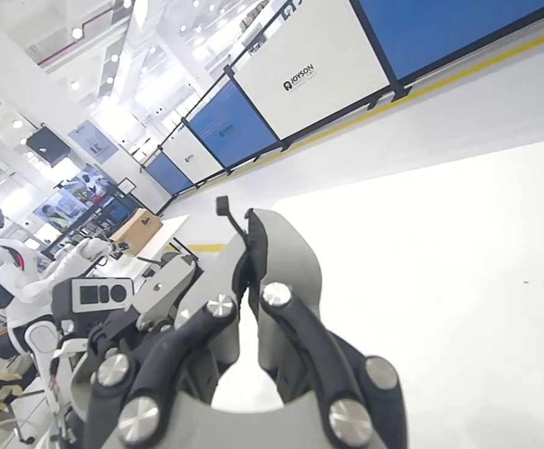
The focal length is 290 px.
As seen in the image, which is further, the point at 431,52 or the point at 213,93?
the point at 213,93

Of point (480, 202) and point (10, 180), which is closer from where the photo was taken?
point (480, 202)

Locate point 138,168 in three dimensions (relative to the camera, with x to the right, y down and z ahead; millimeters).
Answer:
(-2632, -1123, 5384)

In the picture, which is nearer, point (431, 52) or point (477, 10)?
point (477, 10)

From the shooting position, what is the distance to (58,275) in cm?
121.4

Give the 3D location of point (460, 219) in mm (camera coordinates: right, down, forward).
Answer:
(249, -6, 377)

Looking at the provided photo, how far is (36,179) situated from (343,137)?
5.666 metres

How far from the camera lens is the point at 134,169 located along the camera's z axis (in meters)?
5.346

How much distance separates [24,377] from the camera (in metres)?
2.250

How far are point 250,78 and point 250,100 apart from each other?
0.744ft

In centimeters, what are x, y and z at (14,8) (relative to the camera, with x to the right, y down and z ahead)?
(-415.9, -348.7, 426.1)

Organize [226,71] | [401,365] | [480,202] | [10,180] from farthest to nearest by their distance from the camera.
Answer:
[10,180] → [226,71] → [480,202] → [401,365]

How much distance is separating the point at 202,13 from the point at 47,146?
389.4 cm

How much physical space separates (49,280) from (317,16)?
2486 mm

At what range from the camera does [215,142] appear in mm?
3816

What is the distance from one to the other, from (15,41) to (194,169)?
3856 millimetres

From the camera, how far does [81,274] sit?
1.308 meters

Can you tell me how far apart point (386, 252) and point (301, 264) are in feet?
1.164

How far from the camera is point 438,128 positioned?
1677 mm

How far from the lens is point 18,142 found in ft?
15.731

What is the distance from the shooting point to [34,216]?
4576 mm

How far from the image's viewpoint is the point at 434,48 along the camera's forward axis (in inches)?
78.54

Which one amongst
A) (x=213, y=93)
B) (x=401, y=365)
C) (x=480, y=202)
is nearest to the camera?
(x=401, y=365)
